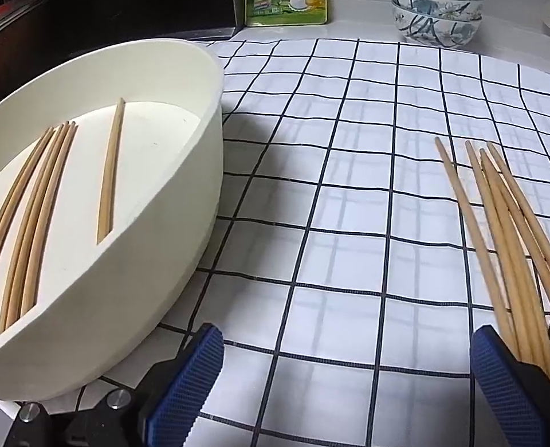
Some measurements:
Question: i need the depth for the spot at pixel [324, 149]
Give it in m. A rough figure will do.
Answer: Estimated at 0.25 m.

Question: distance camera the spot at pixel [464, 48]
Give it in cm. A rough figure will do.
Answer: Depth: 38 cm.

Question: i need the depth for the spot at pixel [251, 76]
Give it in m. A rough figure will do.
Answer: Close to 0.34 m.

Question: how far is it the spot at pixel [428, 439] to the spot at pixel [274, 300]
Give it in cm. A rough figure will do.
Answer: Estimated: 10 cm.

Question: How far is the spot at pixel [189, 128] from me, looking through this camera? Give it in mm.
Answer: I'd say 249 mm.

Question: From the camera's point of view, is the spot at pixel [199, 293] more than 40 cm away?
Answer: No.

